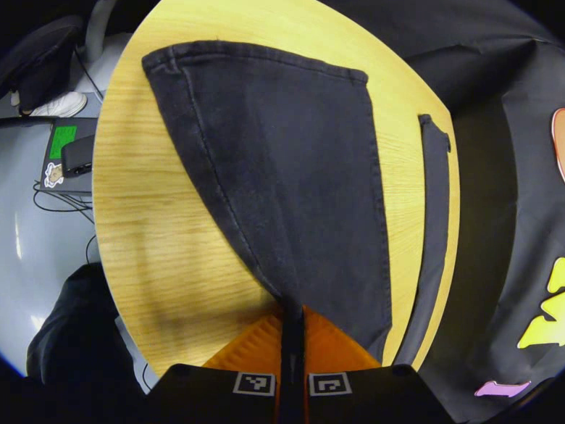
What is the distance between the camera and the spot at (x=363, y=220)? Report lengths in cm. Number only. 21
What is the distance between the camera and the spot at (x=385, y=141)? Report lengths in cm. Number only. 25
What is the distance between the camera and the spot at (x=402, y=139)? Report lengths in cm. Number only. 29
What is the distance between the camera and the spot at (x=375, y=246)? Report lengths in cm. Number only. 22
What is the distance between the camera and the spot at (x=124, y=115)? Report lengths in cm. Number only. 9
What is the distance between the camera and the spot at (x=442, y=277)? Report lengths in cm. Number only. 52
